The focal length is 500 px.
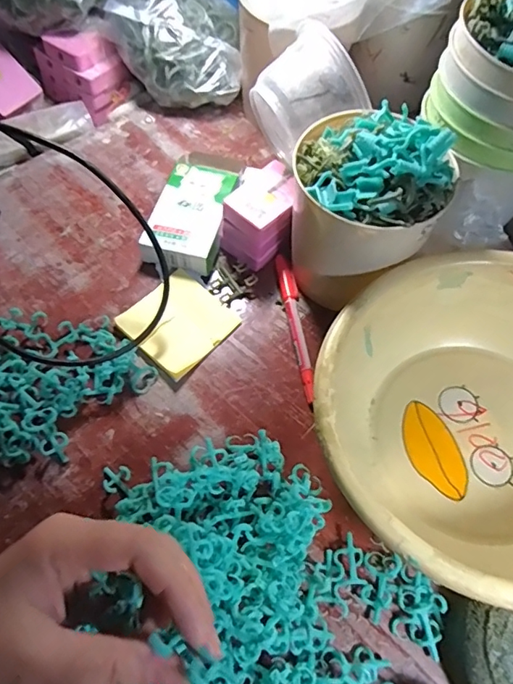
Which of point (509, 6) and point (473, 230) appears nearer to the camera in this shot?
point (509, 6)

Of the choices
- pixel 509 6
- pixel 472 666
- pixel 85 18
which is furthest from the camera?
pixel 85 18

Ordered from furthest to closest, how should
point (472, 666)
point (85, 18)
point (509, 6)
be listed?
point (85, 18) → point (509, 6) → point (472, 666)

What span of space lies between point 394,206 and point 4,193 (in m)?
0.362

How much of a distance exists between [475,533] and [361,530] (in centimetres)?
7.6

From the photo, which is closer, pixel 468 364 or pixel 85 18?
pixel 468 364

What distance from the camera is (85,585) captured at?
0.243 meters

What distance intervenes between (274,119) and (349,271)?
14.5 centimetres

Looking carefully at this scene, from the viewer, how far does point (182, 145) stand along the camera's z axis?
20.19 inches

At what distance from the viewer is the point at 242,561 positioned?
301 mm

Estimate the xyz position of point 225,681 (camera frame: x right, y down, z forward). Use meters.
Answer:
(-0.017, 0.186, 0.273)

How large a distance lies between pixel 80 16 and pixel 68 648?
1.752ft

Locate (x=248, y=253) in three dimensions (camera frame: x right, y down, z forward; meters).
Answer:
(-0.006, -0.074, 0.419)

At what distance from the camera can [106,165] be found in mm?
498

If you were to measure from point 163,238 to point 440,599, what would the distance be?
0.337 m

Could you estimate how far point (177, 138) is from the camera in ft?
1.703

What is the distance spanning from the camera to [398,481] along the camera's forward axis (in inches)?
14.18

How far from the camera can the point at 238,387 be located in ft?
1.294

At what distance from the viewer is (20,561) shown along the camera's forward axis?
0.215 metres

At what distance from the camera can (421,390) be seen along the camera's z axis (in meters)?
0.390

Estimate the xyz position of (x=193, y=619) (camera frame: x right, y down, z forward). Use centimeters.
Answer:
(-2.7, 11.7, 21.1)

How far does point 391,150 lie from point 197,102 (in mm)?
267
